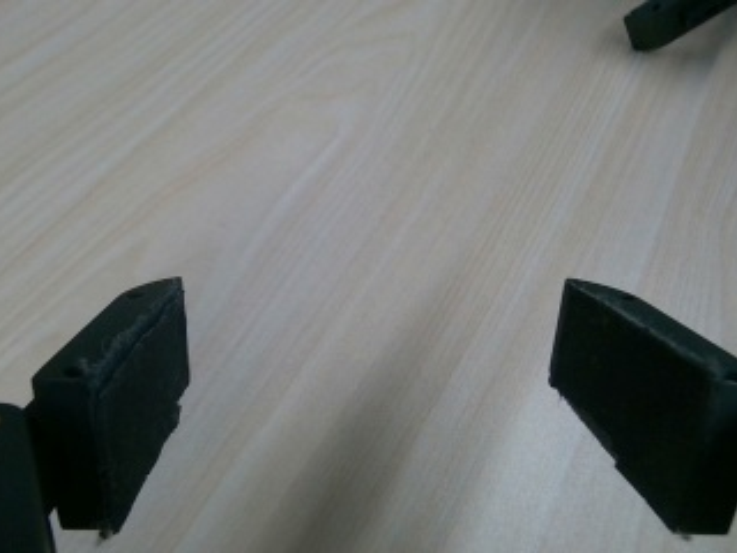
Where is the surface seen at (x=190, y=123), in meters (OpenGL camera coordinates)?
(-0.072, 0.062, -0.195)

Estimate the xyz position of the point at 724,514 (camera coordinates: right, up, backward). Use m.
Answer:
(0.049, -0.033, -0.073)

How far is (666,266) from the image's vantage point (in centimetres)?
18.8

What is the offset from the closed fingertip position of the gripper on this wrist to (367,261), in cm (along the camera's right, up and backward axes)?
(-0.1, 1.3, -6.1)

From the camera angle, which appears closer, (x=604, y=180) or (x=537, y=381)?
(x=537, y=381)

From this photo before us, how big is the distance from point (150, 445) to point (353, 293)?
0.323 ft

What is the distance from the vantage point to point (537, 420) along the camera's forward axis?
6.16 inches

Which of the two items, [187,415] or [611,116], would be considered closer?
[187,415]

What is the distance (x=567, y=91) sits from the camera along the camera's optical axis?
0.23m

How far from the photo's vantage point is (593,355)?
9.1cm

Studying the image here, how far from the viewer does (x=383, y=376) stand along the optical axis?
157mm

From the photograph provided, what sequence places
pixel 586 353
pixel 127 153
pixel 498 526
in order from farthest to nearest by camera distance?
pixel 127 153
pixel 498 526
pixel 586 353

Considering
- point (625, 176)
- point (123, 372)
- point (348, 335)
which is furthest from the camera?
point (625, 176)

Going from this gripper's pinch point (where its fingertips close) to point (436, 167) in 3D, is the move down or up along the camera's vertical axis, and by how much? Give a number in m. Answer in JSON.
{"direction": "up", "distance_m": 0.050}

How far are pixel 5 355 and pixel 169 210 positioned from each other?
0.07 metres

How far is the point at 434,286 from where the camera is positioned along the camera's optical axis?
17.4 cm

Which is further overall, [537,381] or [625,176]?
[625,176]

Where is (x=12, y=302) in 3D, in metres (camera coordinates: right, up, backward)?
(-0.115, -0.009, -0.152)

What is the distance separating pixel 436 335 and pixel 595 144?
0.371ft

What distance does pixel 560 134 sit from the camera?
0.702ft

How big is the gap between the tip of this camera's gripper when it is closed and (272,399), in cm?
5.5

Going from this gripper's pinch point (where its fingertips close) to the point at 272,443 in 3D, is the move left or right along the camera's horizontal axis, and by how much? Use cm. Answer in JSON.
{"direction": "left", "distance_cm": 2.8}

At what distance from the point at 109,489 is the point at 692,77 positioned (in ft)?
0.92

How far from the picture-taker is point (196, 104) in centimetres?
20.1

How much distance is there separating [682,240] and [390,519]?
14.7 cm

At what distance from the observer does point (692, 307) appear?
0.595 ft

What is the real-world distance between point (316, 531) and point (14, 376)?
0.10m
